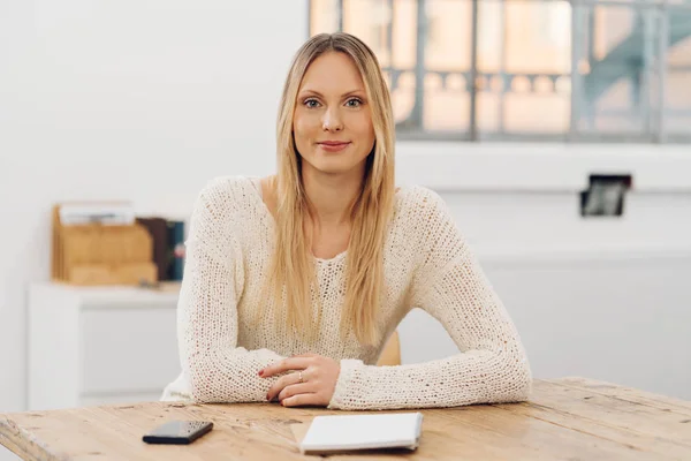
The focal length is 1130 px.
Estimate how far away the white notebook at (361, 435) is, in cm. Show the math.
Edges: (304, 434), (421, 431)
Real size parallel to the image plane ≈ 17.5 cm
Size in pixels = √((421 - 304)² + (434 - 431)²) = 117 px
Depth = focal length × real size / size in pixels = 1130 × 17.5 / 117 = 169.0 cm
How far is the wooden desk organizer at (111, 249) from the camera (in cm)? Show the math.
Edges: (51, 245), (153, 245)
Real size parallel to the image plane ≈ 34.9 cm
Size in pixels = 153 - 51 = 102 px
Depth = focal length × real size / size in pixels = 1130 × 34.9 / 102 = 386.6 cm
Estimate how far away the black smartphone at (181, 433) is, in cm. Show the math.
Edges: (142, 440), (213, 423)
Real size parallel to the image plane ≈ 11.1 cm
Size in pixels = √((213 - 142)² + (440 - 423)²) = 73 px
Depth = focal length × real size / size in pixels = 1130 × 11.1 / 73 = 171.8 cm
